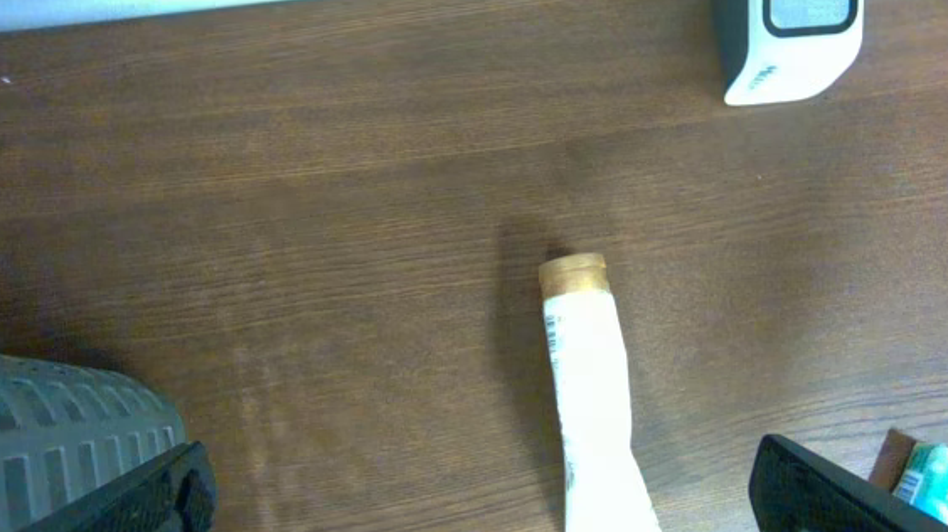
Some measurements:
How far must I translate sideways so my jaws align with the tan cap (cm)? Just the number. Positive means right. 5.7
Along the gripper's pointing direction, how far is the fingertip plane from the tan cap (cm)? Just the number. 27.3
